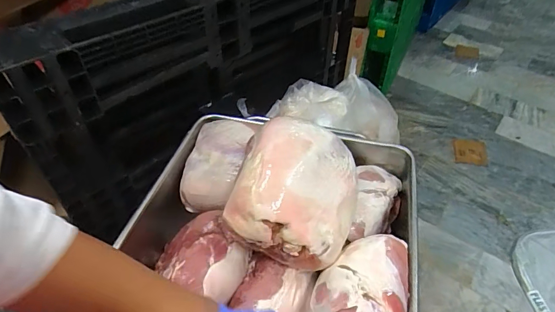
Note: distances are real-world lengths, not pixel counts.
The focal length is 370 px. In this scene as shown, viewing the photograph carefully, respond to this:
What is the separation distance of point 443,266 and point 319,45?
98.1 centimetres

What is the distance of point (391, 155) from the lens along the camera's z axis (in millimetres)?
1040

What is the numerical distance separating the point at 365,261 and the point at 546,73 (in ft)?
6.279

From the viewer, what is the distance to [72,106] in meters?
0.900

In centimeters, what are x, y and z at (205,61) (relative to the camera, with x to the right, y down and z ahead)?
(-21.1, -27.7, 108.3)

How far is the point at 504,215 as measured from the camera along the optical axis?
158.3cm

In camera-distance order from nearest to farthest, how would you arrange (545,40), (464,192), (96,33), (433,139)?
1. (96,33)
2. (464,192)
3. (433,139)
4. (545,40)

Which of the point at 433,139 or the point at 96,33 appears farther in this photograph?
the point at 433,139

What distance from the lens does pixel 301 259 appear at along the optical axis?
2.517 ft

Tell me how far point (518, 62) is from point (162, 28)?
205.3 cm

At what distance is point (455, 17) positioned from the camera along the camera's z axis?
8.078ft

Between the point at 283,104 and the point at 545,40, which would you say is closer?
the point at 283,104

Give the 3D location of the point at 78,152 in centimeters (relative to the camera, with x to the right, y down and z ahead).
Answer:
(-51.3, -0.9, 95.4)

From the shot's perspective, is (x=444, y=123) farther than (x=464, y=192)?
Yes

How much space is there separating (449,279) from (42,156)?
55.85 inches

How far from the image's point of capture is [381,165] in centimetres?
108.0

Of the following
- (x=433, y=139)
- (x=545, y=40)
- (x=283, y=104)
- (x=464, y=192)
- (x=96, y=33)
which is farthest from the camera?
(x=545, y=40)

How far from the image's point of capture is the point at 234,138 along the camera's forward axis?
1009mm

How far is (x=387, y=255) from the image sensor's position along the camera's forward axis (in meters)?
0.750

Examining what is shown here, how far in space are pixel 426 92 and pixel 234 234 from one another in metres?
1.678

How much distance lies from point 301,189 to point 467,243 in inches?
43.22

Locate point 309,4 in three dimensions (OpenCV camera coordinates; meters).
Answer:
(0.099, -0.479, 1.167)

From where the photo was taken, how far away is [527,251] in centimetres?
64.7
